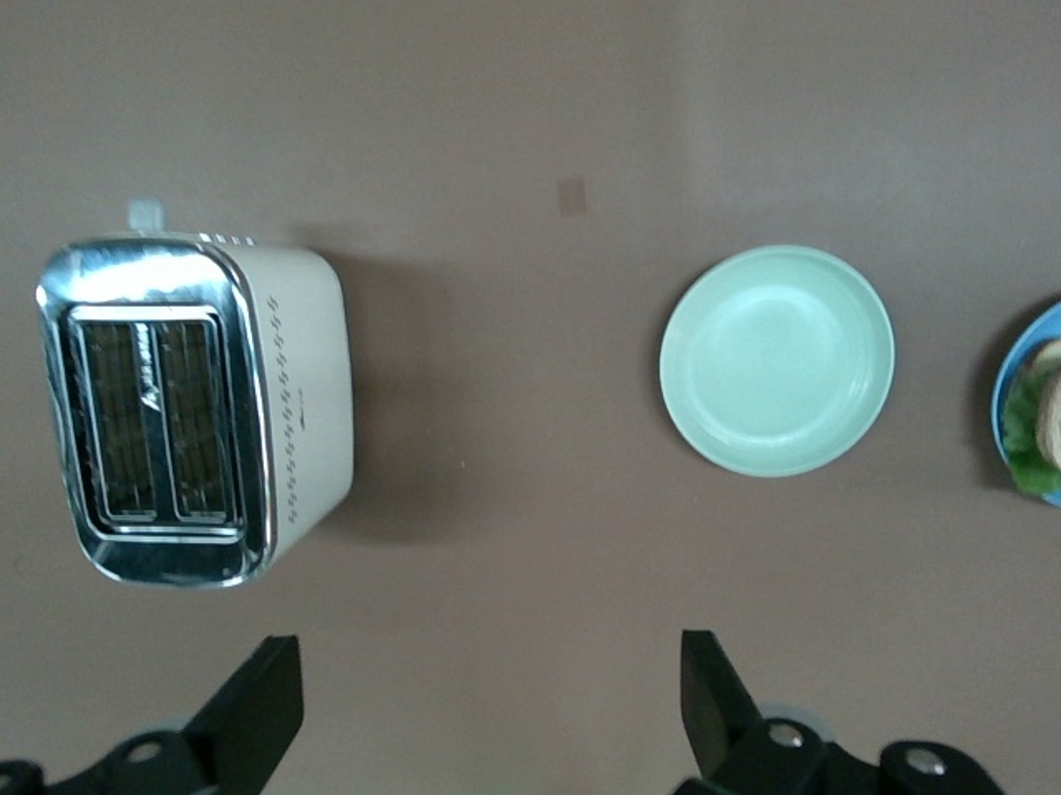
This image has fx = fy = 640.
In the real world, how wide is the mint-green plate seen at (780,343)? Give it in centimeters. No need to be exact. Roughly 20 centimeters.
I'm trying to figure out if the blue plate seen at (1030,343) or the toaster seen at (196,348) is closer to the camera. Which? The toaster, I think.
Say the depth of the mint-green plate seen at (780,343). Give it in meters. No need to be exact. Roughly 0.57 meters.
